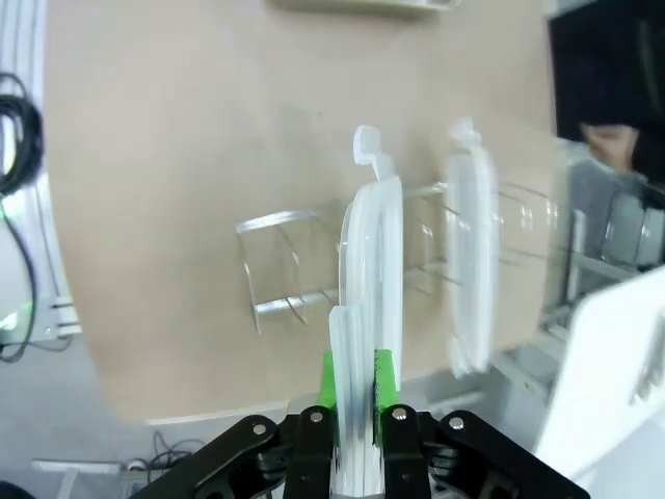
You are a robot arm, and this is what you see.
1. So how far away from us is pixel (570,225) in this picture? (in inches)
64.7 in
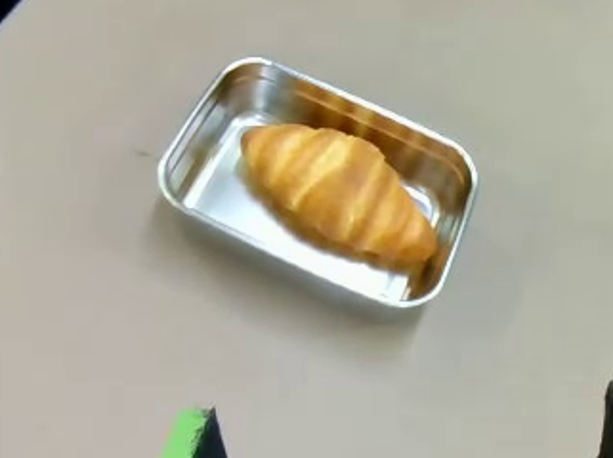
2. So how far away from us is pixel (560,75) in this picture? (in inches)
22.4 in
